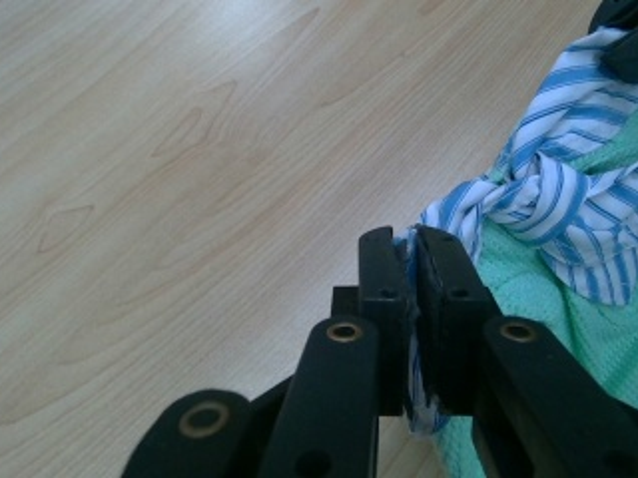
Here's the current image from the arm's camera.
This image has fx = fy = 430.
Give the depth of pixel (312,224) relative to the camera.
~206mm
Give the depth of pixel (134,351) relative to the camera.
~191mm
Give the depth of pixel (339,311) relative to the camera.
~86mm
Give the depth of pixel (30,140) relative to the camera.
~240mm
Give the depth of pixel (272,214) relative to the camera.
~210mm
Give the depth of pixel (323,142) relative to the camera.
~223mm
